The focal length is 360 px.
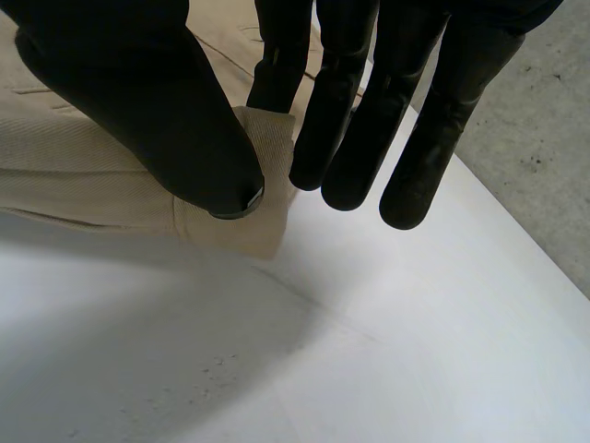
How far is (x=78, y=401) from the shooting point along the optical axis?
0.106m

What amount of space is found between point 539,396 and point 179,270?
0.872 ft

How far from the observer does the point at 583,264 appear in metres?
0.509

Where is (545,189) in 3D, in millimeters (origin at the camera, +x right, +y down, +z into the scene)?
(371, -42, 527)

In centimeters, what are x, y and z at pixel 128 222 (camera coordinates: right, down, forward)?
(-6.7, 0.2, 14.8)

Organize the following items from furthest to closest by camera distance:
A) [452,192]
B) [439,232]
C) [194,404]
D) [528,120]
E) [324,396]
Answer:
[528,120] > [452,192] > [439,232] > [324,396] > [194,404]

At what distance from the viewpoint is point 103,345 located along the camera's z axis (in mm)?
119

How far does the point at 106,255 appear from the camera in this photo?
0.140 m

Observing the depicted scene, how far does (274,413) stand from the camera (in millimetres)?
138

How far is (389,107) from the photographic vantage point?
0.403ft

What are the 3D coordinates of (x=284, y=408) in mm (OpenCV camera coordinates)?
(-3, 75, 142)

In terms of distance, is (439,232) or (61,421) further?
(439,232)

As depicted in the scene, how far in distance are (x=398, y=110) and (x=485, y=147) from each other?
530mm

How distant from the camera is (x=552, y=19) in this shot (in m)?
0.500

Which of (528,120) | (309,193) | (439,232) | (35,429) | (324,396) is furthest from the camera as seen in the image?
(528,120)

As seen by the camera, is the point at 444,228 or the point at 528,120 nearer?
the point at 444,228

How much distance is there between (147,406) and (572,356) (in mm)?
385

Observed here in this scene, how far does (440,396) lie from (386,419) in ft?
0.158

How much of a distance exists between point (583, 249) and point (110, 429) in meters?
0.614

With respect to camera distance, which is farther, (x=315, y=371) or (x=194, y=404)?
(x=315, y=371)

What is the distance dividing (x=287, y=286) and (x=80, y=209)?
0.099m

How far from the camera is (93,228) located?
143mm

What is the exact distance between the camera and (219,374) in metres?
0.136
